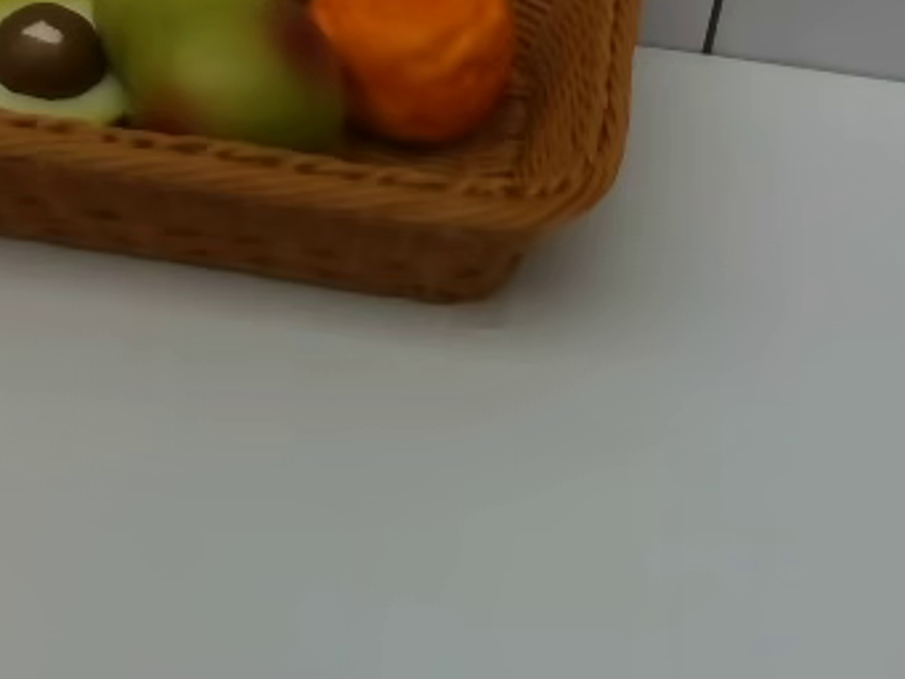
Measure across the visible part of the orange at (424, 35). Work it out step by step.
Real size ≈ 6.2 cm
Edges: (345, 67), (508, 2)
Size in the image = √((508 − 345)² + (67 − 2)²) = 175 px
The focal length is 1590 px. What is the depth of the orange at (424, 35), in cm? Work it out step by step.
Distance = focal length × real size / size in the image = 1590 × 6.2 / 175 = 56.3 cm
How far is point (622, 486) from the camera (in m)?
0.50
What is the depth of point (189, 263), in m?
0.55
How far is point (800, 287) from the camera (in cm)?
57.6
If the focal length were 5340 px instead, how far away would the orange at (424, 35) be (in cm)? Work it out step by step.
Distance = focal length × real size / size in the image = 5340 × 6.2 / 175 = 189.2 cm
